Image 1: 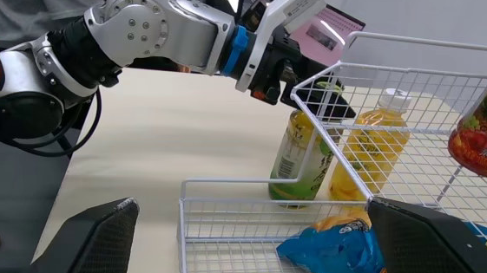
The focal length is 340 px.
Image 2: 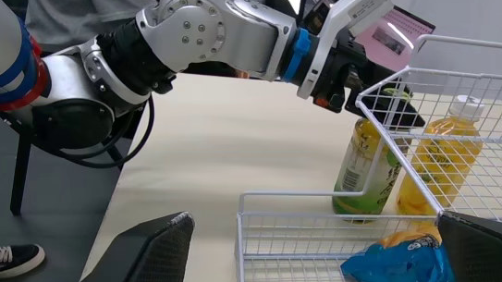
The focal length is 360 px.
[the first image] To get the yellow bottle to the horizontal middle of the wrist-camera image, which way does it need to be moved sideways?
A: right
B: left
B
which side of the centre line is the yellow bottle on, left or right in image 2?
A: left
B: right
B
